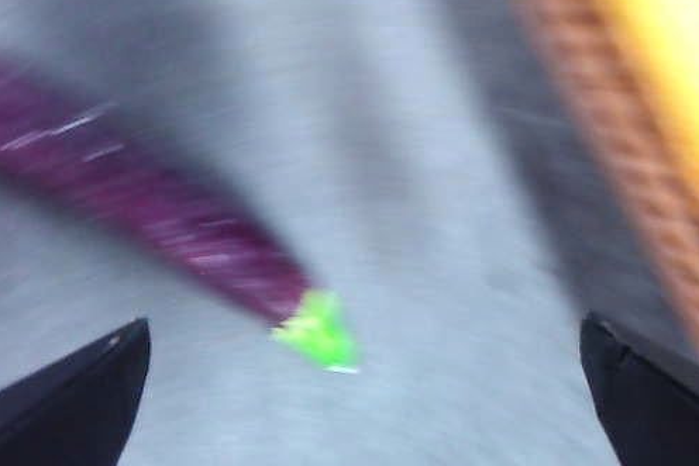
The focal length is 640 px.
Operator: Does the eggplant located at (0,116) lie on the left-hand or right-hand side of the gripper?
Robot: Left.
Operator: Along the gripper's pointing direction, how far is the fingertip plane from the eggplant located at (0,116)? Roughly is fine.
Robot: Approx. 8cm.
Operator: camera view, up or down, to get the fingers pointed at the eggplant located at (0,116)
Robot: Up.
